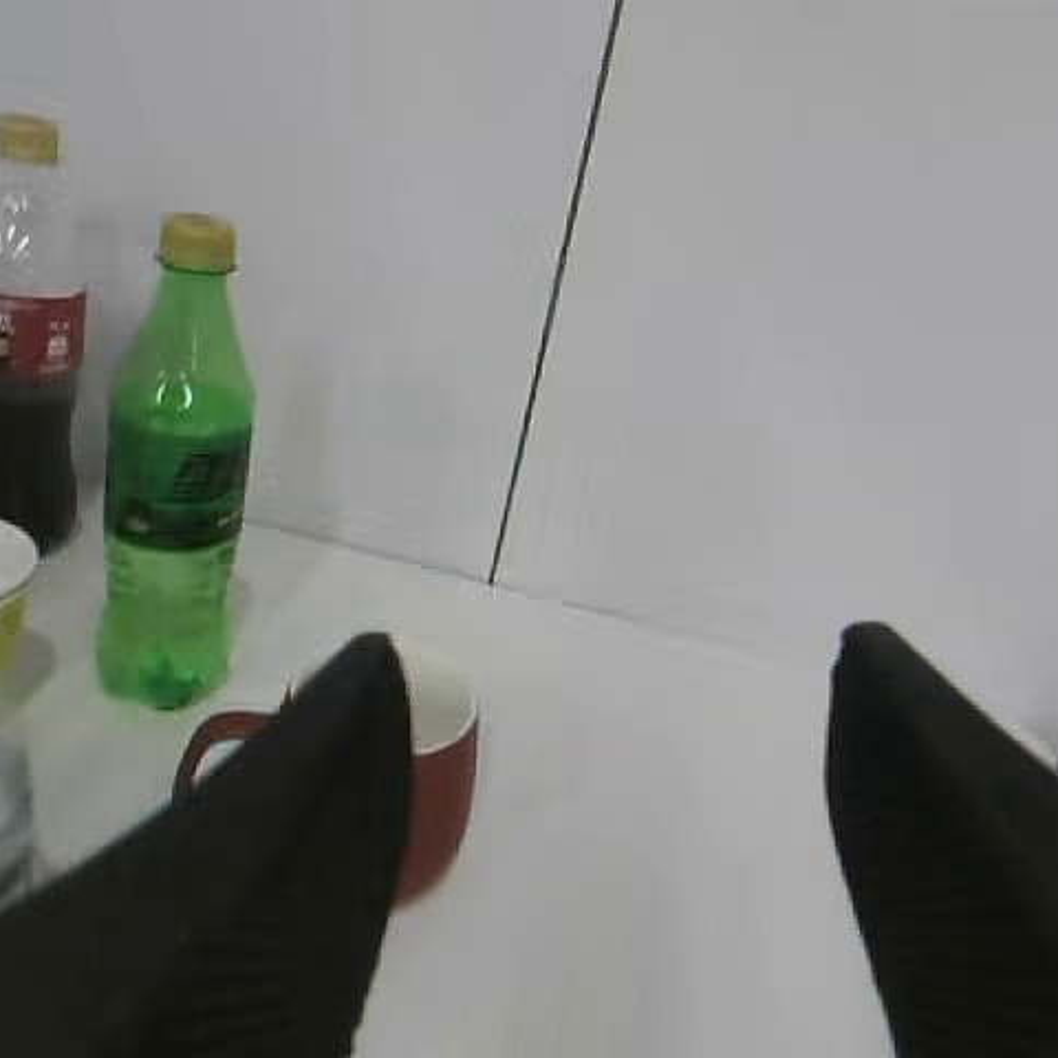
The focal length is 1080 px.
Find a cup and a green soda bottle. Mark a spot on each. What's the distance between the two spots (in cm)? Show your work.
Cup: pixel (439, 695), depth ≈ 44.8 cm
Green soda bottle: pixel (184, 395), depth ≈ 46.2 cm
Difference in the image plane ≈ 16.7 cm
Depth difference = 46.2 - 44.8 = 1.4 cm
Total distance = √(difference in the image plane² + depth difference²) = √(16.7² + 1.4²) = 16.8 cm
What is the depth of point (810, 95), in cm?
57.1
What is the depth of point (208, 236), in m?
0.45
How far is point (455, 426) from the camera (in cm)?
67.2
